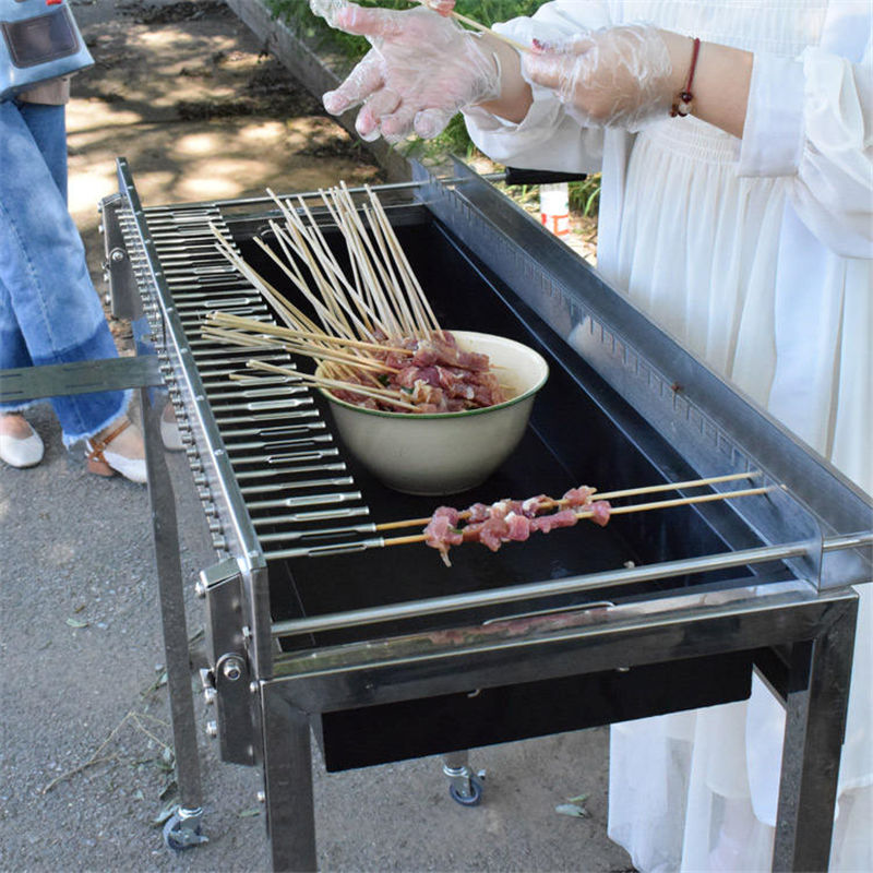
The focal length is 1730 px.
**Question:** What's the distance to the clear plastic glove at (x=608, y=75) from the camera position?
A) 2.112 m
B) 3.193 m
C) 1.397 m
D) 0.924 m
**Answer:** C)

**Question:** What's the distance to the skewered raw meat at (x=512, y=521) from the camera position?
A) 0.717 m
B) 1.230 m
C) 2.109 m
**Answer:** B)

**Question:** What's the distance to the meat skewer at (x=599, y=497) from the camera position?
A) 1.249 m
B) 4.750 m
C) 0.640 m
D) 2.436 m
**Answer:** A)

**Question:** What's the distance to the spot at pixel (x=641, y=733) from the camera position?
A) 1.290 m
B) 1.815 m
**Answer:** B)

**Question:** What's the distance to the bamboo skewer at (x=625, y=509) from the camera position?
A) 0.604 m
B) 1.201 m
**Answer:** B)

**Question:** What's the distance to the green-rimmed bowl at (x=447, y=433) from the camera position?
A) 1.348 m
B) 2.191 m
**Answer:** A)

